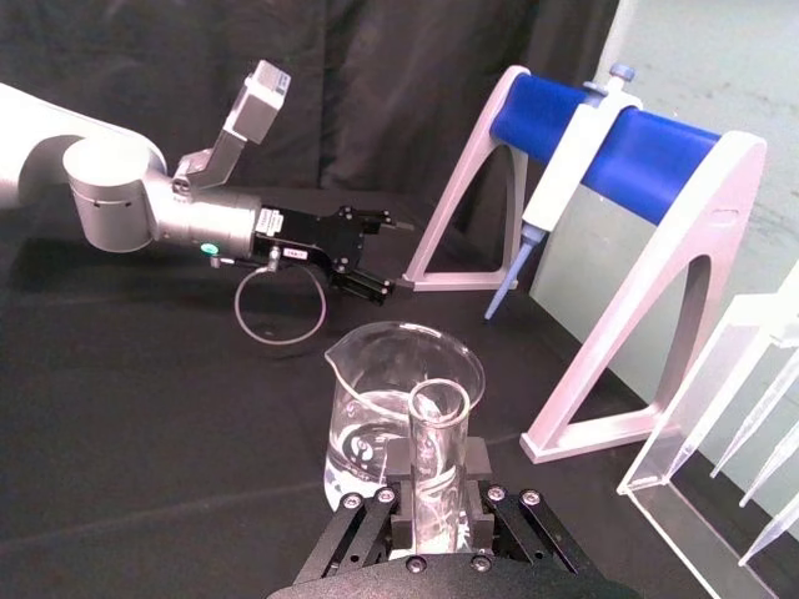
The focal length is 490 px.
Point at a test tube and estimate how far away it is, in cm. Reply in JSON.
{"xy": [440, 406], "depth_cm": 14.2}
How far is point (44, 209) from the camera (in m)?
0.640
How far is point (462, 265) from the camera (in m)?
0.725
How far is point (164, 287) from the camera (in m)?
0.537
